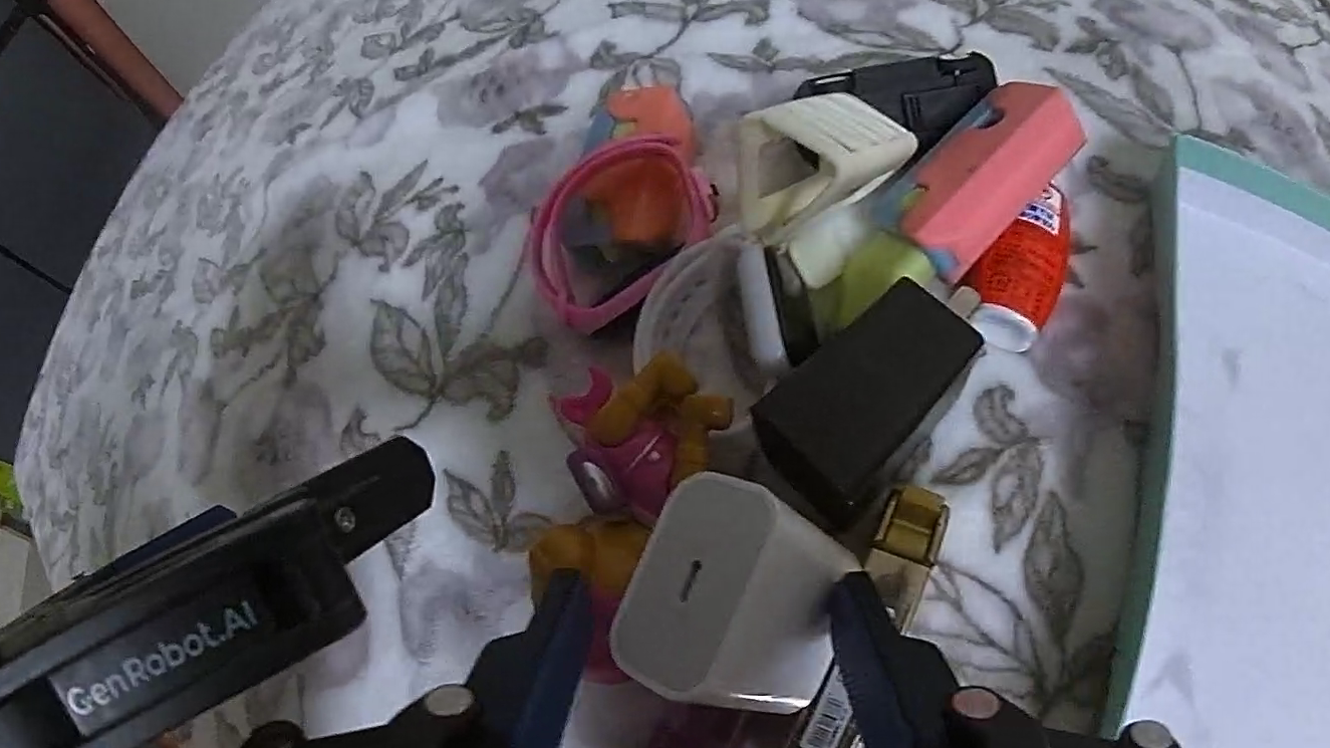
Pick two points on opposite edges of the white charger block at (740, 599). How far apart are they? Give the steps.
True size ≈ 3.9 cm
Endpoints: (694, 702), (783, 504)
Apparent size = √((783 − 694)² + (702 − 504)²) = 217 px
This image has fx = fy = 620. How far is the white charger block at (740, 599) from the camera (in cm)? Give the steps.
Distance = focal length × true size ÷ apparent size = 620 × 3.9 ÷ 217 = 11.1 cm
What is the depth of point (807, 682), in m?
0.125
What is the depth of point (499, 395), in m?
0.197
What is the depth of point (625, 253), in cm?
19.0
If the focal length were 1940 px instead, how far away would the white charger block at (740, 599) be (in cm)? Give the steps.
Distance = focal length × true size ÷ apparent size = 1940 × 3.9 ÷ 217 = 34.9 cm
